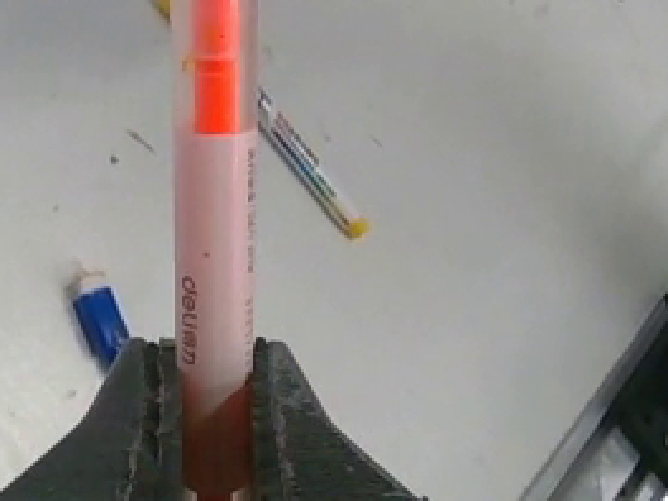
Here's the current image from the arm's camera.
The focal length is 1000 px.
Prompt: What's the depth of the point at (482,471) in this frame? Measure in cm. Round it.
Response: about 46 cm

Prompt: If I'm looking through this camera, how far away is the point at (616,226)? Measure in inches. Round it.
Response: about 23 in

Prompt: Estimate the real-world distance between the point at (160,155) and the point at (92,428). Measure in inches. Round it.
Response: about 13 in

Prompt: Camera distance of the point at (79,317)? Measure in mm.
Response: about 372 mm

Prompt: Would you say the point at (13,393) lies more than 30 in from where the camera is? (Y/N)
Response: N

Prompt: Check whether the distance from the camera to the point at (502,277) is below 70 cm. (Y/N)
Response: Y

